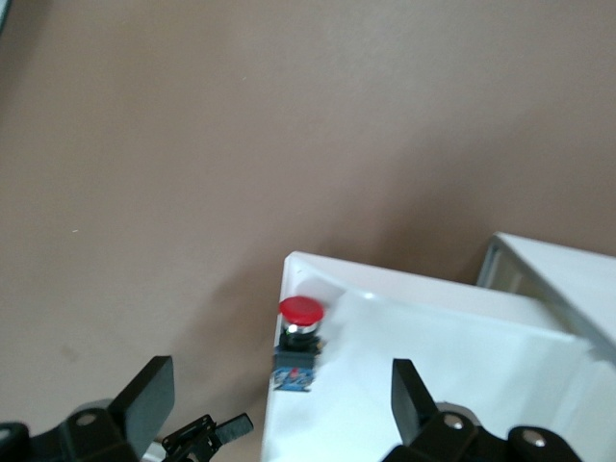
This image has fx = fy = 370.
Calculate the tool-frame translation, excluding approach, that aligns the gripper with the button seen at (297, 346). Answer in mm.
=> 2 millimeters right; 54 millimeters down
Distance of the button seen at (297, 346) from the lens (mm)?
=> about 317 millimeters
